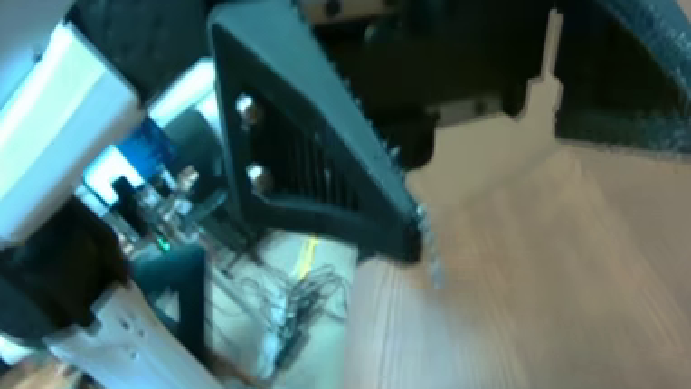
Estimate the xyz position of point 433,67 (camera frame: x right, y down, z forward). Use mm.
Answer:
(29, -42, 197)

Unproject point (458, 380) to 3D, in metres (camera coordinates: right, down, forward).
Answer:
(0.130, 0.214, 0.669)

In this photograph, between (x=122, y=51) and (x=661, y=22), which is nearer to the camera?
(x=661, y=22)

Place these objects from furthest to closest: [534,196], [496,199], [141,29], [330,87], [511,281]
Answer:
[496,199], [534,196], [511,281], [141,29], [330,87]

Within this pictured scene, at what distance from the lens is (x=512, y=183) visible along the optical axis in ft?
3.149

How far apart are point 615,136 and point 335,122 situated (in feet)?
0.353

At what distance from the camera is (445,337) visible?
2.447ft

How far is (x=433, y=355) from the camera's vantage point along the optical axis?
2.399 feet

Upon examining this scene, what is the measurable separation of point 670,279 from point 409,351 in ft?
1.061

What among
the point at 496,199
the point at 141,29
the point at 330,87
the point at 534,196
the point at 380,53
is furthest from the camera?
the point at 496,199

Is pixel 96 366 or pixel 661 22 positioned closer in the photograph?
pixel 661 22

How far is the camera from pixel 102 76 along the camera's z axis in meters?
0.283

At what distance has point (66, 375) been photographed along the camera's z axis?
64.40 inches

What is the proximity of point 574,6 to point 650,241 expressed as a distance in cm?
55.1

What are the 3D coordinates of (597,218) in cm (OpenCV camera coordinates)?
(32.2, 3.0, 75.1)

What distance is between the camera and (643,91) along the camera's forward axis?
0.173 metres

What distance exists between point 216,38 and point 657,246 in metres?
0.636

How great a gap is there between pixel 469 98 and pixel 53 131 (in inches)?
8.99

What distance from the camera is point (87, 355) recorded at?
0.423m

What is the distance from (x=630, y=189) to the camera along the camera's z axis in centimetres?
75.7

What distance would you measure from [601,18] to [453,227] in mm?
793

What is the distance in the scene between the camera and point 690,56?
0.156 meters

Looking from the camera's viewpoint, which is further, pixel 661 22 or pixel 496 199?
pixel 496 199
